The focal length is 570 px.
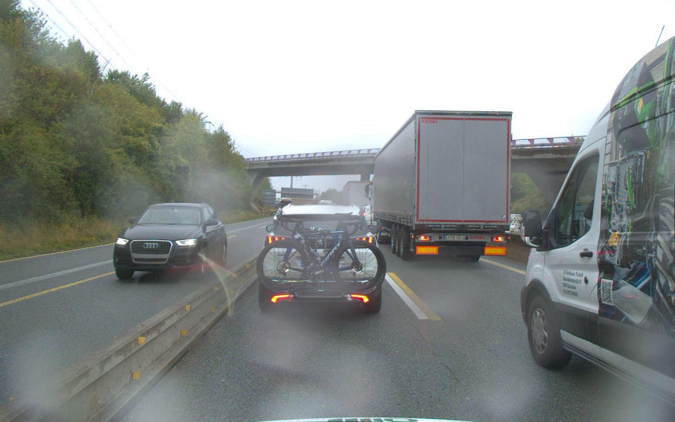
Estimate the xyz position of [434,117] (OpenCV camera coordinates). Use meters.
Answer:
(2.34, -2.22, 14.64)

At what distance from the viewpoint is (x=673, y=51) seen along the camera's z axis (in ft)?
12.5

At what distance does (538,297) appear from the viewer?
21.2 ft

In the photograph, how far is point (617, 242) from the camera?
4350 mm

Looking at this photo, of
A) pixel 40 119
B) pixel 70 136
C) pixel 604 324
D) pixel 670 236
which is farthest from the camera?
pixel 40 119

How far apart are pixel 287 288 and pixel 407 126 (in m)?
10.4

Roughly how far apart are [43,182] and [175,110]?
5804 centimetres

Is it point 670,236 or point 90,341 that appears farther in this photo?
point 90,341

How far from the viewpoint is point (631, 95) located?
4306 millimetres

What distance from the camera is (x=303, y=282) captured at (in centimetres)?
711

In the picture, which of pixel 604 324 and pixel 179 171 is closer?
pixel 604 324

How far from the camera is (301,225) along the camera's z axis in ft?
24.2

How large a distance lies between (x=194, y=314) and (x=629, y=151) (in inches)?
184

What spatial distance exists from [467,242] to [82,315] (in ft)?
39.0

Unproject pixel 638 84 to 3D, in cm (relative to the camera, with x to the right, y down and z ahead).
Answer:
(221, -87, 424)

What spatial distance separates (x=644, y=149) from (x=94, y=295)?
874 centimetres

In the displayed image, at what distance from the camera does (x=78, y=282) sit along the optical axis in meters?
11.4

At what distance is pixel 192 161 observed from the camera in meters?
55.3

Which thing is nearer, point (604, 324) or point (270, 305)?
point (604, 324)

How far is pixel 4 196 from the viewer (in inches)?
878

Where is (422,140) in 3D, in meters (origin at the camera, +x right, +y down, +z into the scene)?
(2.06, -1.65, 14.71)

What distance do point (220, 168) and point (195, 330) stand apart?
6923 cm

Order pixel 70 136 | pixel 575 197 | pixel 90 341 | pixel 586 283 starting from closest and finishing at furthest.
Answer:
pixel 586 283, pixel 575 197, pixel 90 341, pixel 70 136
